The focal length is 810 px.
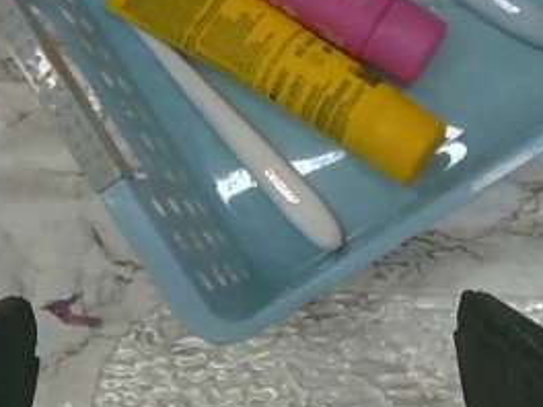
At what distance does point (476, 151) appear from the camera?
0.319 metres

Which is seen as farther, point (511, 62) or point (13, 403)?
point (511, 62)

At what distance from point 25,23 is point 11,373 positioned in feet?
0.534

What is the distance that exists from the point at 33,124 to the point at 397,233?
0.185m

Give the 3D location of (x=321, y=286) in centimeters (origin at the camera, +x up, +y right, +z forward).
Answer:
(-2.6, 1.5, 24.7)

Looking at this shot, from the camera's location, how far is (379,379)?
32.6 centimetres

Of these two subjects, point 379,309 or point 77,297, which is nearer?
point 379,309

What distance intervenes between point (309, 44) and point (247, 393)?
144mm

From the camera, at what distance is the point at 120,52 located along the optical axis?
34.5cm

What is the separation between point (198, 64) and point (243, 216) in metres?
0.067

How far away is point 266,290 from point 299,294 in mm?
76

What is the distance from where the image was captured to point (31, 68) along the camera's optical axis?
0.871 ft

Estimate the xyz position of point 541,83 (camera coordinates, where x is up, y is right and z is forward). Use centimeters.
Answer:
(4.7, 10.6, 31.6)

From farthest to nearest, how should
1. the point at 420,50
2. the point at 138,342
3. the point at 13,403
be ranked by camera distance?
the point at 138,342 > the point at 420,50 > the point at 13,403

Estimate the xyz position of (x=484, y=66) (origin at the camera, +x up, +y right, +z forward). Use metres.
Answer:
(0.054, 0.085, 0.320)

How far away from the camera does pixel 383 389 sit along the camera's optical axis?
1.069 feet

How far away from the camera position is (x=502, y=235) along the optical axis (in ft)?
1.050

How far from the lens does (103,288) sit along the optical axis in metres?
0.347

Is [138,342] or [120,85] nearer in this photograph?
[120,85]

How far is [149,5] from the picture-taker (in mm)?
334

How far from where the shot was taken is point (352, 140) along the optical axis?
0.992ft

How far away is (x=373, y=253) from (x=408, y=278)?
85 millimetres

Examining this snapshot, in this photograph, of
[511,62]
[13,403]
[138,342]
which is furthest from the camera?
[138,342]
